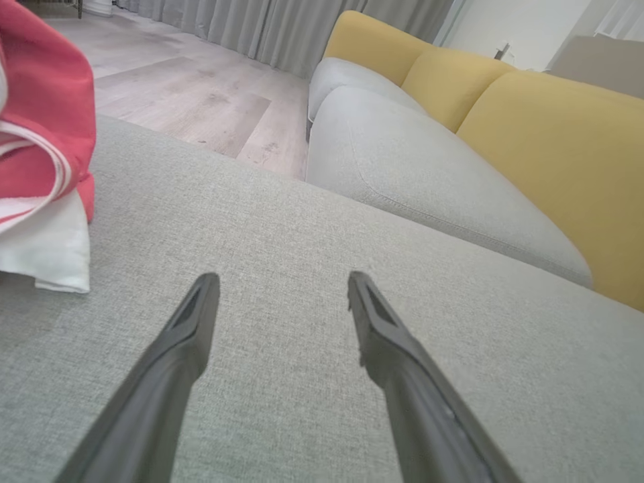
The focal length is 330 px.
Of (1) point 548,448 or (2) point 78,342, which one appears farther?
(1) point 548,448

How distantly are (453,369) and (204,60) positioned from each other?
2862 mm

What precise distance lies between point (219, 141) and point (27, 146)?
1.295 m

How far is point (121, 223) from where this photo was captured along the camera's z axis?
20.9 cm

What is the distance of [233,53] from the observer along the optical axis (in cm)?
309.2

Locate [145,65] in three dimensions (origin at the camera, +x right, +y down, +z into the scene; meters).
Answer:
(-1.005, -1.011, 1.795)

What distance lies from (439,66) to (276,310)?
2247 mm

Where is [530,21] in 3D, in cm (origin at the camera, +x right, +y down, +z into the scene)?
(113.7, -120.8, 192.8)

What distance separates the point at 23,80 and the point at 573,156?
115.3 centimetres

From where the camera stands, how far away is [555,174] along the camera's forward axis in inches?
38.48

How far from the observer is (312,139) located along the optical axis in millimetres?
1304

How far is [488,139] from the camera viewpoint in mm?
1355

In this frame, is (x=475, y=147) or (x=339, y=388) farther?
(x=475, y=147)

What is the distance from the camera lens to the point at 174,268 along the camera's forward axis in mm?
195

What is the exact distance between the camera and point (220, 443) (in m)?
0.132

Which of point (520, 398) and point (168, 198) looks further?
point (168, 198)

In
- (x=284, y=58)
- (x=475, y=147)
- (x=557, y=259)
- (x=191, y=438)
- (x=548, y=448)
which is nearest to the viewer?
(x=191, y=438)

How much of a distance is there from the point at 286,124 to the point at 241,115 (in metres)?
0.283

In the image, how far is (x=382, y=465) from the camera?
0.154 meters

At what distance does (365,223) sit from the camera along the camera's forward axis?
0.354m

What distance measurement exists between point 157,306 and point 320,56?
3642mm

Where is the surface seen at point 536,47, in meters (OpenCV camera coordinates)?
(1.088, -0.987, 1.801)

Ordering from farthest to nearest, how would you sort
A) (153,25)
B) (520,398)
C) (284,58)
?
1. (284,58)
2. (153,25)
3. (520,398)
